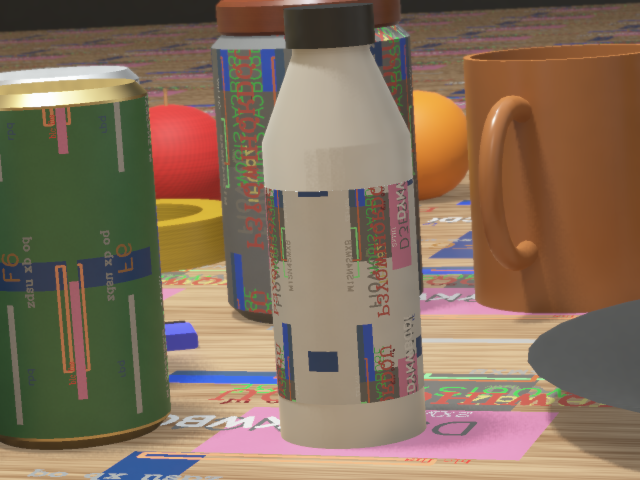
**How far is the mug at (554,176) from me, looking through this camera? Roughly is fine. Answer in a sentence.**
In this image, the depth of the mug at (554,176) is roughly 873 millimetres.

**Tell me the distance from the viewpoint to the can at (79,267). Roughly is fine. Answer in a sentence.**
The distance from the camera to the can at (79,267) is 688 millimetres.

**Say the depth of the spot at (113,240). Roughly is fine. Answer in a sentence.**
The range from the camera to the spot at (113,240) is 692 millimetres.

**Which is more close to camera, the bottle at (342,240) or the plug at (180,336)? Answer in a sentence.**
Weighing the bottle at (342,240) against the plug at (180,336) for camera distance, the nearer is the bottle.

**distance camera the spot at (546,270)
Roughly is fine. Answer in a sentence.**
The camera is separated from the spot at (546,270) by 881 millimetres.

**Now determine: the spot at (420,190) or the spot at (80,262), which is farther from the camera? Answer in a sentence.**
Comparing the spot at (420,190) with the spot at (80,262), the object at greater depth is the spot at (420,190).

